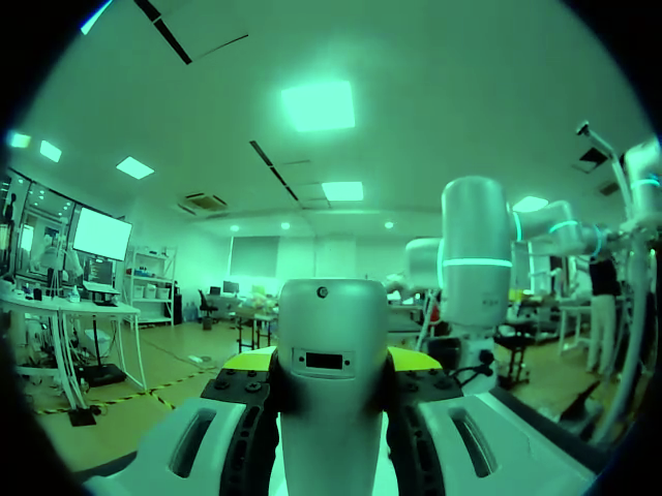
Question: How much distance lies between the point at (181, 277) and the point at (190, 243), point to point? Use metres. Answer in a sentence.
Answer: That's roughly 0.88 m.

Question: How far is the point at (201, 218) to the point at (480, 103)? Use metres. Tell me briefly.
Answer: Just about 5.53 m.

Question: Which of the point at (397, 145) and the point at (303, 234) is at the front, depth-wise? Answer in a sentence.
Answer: The point at (397, 145) is in front.

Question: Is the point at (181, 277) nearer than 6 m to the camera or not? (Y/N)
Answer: Y

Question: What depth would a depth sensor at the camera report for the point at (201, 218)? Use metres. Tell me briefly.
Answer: Roughly 4.44 m from the viewpoint.

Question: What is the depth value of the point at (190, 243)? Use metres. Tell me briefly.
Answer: Approximately 4.58 m.

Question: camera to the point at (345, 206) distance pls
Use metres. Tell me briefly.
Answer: Looks like 4.03 m.

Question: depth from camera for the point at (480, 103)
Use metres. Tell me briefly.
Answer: Somewhere near 1.34 m.

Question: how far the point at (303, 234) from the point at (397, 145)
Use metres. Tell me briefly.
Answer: Close to 3.59 m.

